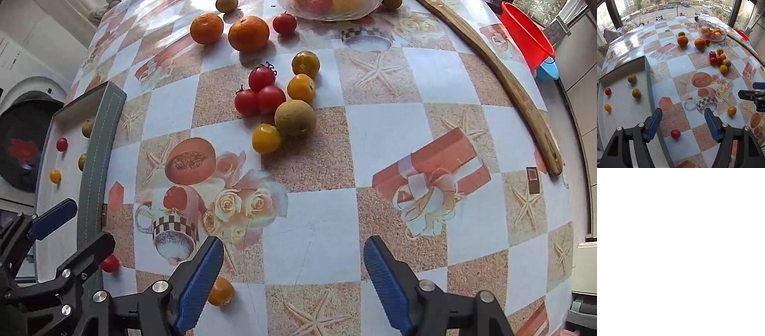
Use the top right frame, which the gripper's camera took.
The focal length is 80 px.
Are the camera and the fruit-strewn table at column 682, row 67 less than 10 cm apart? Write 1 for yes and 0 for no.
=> 0
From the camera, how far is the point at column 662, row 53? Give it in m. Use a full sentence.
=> Measured from the camera, the point at column 662, row 53 is 0.239 m away.
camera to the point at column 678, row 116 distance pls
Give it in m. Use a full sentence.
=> The camera sees the point at column 678, row 116 at a depth of 0.158 m.
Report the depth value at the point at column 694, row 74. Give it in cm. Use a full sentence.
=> From the lens, the point at column 694, row 74 is about 20.0 cm away.
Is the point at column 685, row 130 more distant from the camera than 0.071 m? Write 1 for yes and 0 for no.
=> 1
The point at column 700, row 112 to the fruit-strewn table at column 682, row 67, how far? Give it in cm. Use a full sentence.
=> A string stretched from the point at column 700, row 112 to the fruit-strewn table at column 682, row 67 would measure 12.4 cm.
